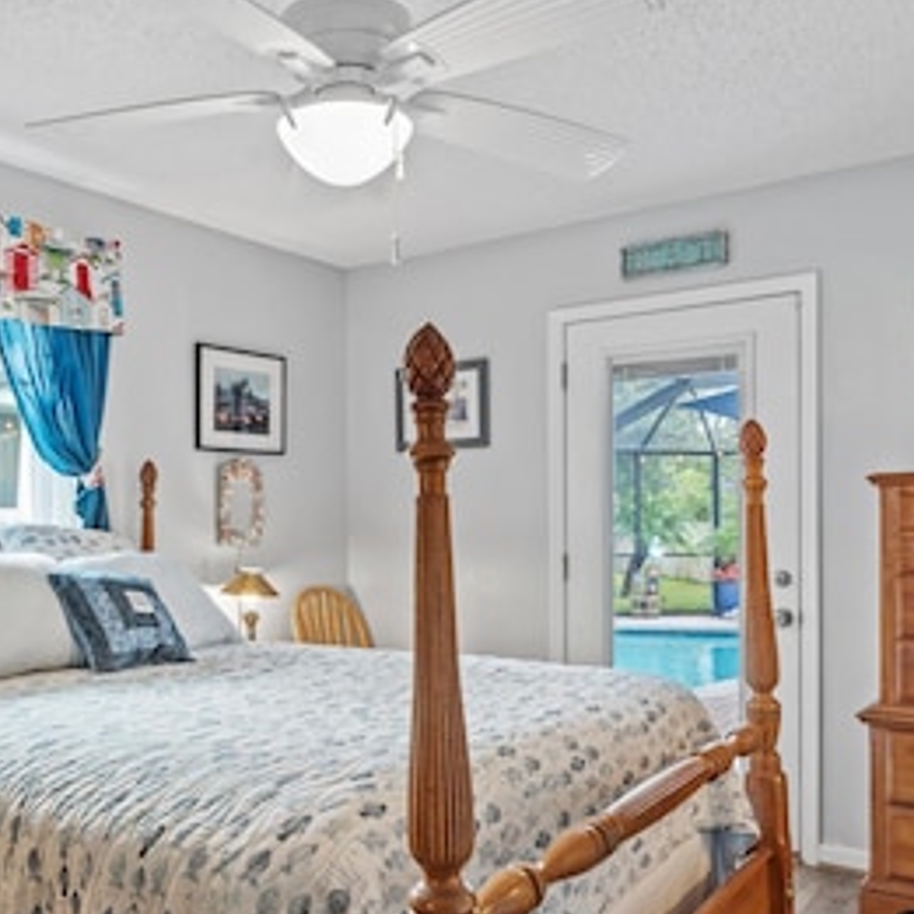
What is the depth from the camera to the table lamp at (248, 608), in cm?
434.8
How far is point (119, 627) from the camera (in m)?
3.016
